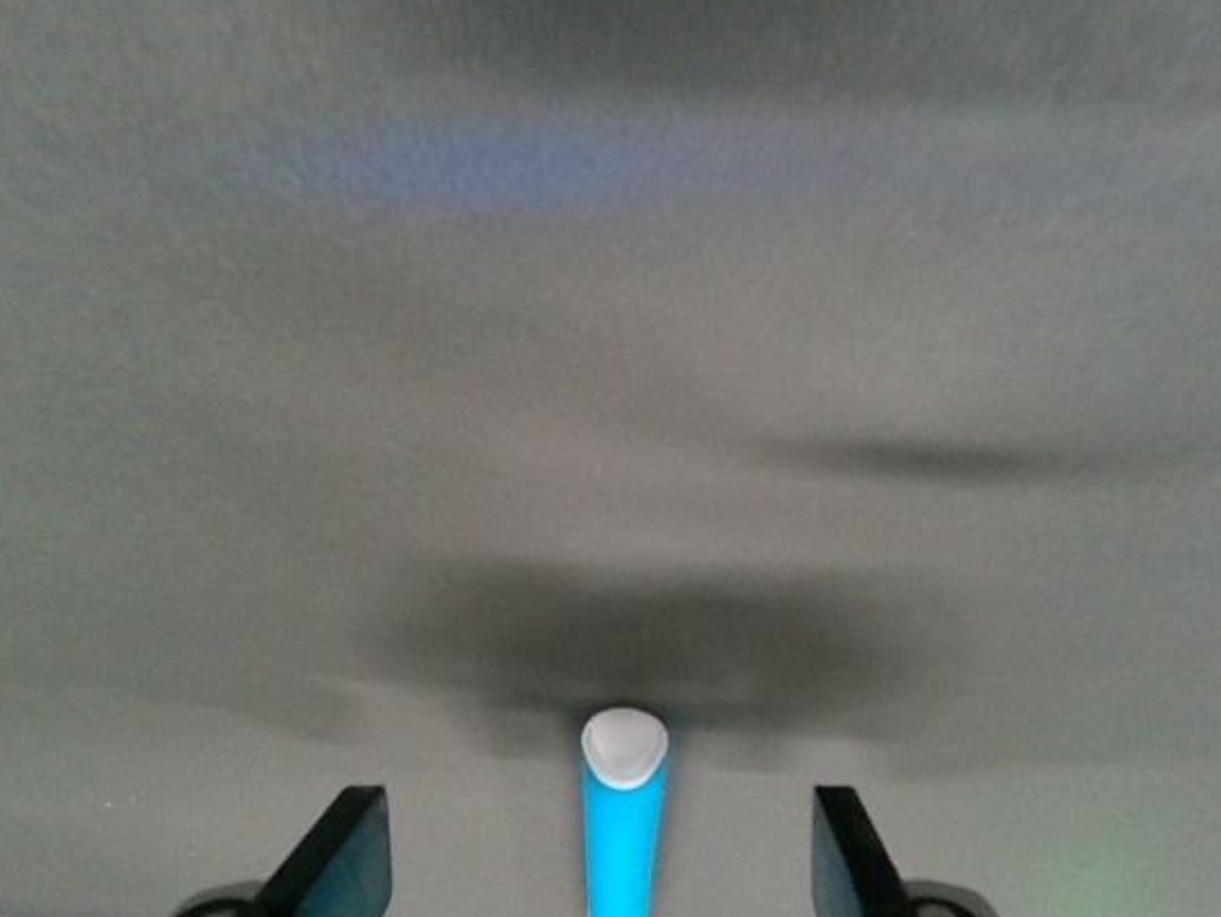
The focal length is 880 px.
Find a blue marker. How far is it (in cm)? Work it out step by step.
Position in the image: (622, 846)
Opposite edges: (584, 847), (658, 847)
Size in pixels = 658 − 584 = 74 px
True size ≈ 1.5 cm
Distance = focal length × true size / size in pixels = 880 × 1.5 / 74 = 17.8 cm
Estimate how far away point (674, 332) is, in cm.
9.3
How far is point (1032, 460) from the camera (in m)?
0.10
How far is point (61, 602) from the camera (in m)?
0.14
